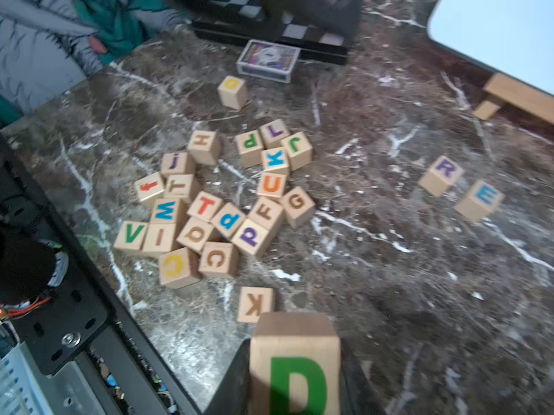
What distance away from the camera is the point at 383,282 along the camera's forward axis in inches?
9.69

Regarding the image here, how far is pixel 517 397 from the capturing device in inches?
7.56

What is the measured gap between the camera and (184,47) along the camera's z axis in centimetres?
46.0

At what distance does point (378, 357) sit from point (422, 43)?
1.576 ft

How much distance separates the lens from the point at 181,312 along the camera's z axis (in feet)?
0.84

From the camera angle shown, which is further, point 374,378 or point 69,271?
point 69,271

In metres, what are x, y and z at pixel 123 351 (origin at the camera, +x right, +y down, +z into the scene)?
(-0.156, 0.138, 0.245)

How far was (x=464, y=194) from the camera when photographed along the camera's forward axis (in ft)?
0.92

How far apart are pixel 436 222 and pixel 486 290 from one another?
0.08 metres

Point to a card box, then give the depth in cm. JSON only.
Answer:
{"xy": [268, 61], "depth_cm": 38.7}

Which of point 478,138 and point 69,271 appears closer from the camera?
point 69,271

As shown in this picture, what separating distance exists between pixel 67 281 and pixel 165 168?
0.16 metres

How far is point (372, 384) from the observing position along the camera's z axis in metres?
0.21

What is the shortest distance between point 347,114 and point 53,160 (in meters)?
0.44

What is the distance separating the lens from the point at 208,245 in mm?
251

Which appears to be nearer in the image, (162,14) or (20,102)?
(20,102)

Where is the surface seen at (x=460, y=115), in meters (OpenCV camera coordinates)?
(0.276, -0.128, 0.332)

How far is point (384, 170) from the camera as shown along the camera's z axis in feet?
1.00
